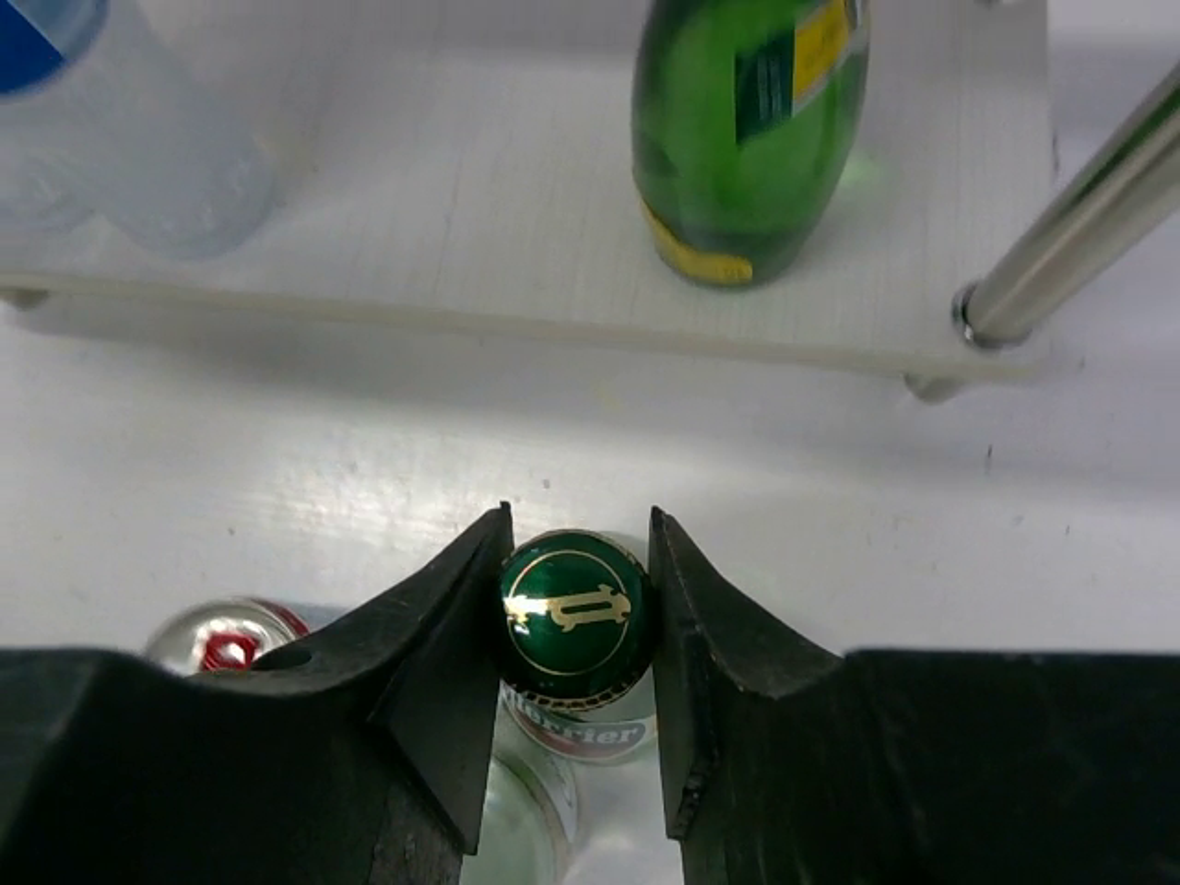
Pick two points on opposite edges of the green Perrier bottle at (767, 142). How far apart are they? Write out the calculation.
Real size ≈ 6.3 cm
Edges: (633, 142), (850, 142)
Apparent size = 850 - 633 = 217 px
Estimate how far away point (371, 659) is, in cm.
7.5
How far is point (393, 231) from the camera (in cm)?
29.5
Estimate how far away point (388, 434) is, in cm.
34.1
